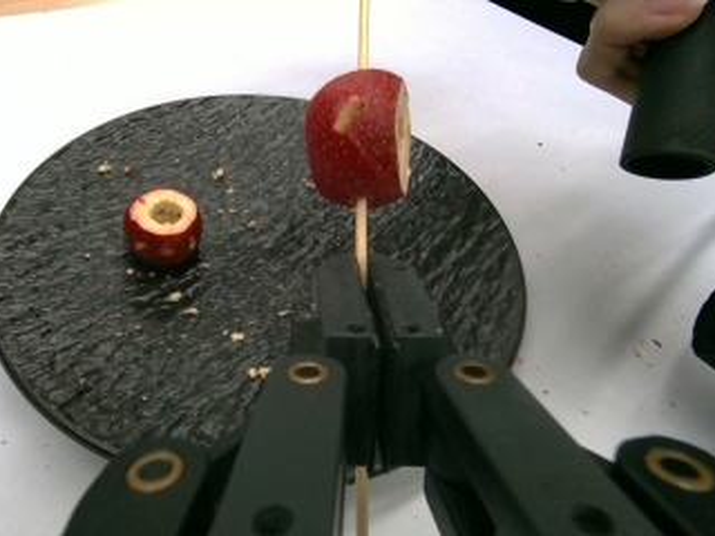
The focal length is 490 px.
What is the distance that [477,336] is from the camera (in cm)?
18.3

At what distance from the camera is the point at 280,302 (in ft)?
0.61

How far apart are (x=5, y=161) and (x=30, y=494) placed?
0.17m

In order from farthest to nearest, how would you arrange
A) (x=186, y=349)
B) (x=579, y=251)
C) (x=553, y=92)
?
(x=553, y=92)
(x=579, y=251)
(x=186, y=349)

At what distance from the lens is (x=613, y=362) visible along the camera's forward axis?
0.21 metres

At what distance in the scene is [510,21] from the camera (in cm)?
47.1

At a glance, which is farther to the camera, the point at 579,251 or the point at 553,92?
the point at 553,92

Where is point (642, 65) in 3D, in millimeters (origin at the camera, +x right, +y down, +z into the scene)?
(87, -62, 156)

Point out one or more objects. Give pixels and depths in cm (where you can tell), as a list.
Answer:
- black round slate plate (63,320): 15.5 cm
- thin wooden skewer (358,228)

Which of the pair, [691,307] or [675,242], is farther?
[675,242]

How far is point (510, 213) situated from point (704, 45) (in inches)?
5.18

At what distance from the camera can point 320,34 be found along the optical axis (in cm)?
38.5

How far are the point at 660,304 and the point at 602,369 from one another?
0.06 meters

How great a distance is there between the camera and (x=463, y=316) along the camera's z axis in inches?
7.50

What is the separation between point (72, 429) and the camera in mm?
126

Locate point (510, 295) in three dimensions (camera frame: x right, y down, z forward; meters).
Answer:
(0.059, 0.011, 0.196)

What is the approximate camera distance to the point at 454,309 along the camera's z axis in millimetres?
193

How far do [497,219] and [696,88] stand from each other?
0.09 m
